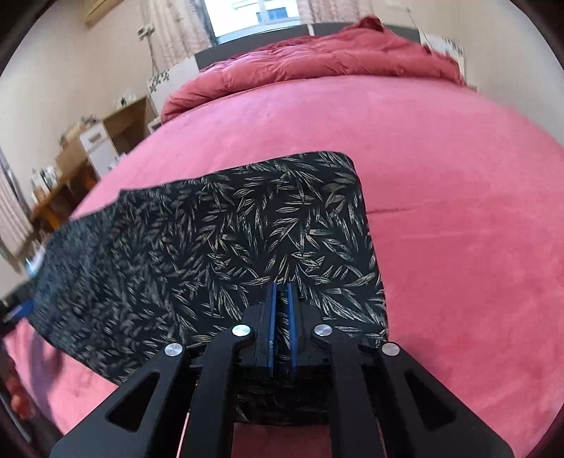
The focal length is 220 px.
- does point column 333, row 332 sit further than 6.3 inches away from the lens
Answer yes or no.
= No
- Work out how far point column 357, row 215 is from the camera's viewpoint. (Unit: inches)
= 5.4
- Looking at this photo, would you say point column 355, row 200 is nearer to the camera than point column 384, row 155? Answer yes or no.
= Yes
- Guess how far point column 120, row 292 is from the lens. (Unit: inches)
= 5.5
- checking depth order, point column 229, row 385 or point column 162, row 260 nearer the camera?
= point column 229, row 385
